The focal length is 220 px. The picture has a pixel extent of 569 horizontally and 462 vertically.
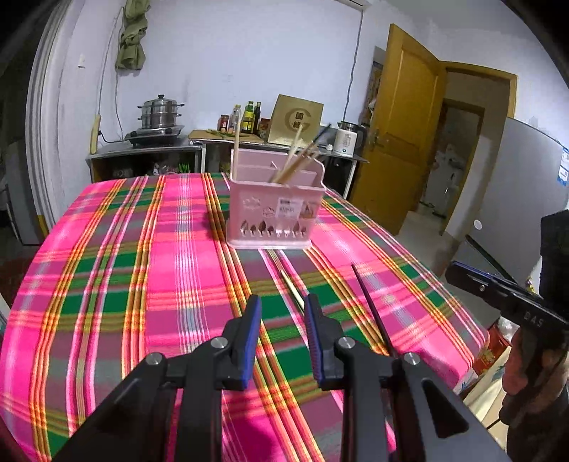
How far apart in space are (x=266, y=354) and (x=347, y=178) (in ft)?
4.828

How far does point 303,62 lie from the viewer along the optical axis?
1.237 m

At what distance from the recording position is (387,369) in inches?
2.46

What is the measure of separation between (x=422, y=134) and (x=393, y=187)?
0.587 meters

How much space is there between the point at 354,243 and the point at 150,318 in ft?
1.211

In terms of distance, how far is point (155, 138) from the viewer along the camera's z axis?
3.106ft

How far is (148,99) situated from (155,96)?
0.179ft

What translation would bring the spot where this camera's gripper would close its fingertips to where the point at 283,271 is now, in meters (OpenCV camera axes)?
(0.003, 0.004, 0.180)

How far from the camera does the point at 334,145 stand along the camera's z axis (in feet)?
4.414

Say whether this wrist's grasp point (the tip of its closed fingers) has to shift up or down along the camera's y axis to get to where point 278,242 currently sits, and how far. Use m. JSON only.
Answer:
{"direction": "up", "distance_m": 0.037}

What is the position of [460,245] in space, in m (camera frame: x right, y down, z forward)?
(1.027, 0.008, 0.944)

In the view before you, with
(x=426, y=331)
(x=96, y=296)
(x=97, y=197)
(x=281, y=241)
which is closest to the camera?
(x=96, y=296)

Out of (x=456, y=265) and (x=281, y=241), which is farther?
(x=281, y=241)

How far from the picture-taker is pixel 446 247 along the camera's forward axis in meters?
2.207

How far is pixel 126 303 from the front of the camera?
0.207m

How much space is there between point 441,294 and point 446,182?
4027 mm

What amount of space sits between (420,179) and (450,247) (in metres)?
1.197

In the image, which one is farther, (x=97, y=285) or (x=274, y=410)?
(x=97, y=285)

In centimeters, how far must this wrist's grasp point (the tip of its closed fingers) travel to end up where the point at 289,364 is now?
10.8

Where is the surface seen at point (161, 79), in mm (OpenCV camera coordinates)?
(-842, -1158, 1034)

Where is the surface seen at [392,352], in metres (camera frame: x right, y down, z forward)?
(0.135, 0.132, 0.217)

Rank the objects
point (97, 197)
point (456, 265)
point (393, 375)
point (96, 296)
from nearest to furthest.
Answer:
1. point (393, 375)
2. point (456, 265)
3. point (96, 296)
4. point (97, 197)

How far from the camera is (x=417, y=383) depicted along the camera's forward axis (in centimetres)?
5.0

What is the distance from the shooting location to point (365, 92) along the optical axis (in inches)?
57.97

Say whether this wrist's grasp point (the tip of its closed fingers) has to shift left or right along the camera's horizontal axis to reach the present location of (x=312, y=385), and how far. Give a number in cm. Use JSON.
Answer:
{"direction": "right", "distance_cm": 3.0}

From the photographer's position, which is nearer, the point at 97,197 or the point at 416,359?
the point at 416,359

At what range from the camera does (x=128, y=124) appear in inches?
44.47
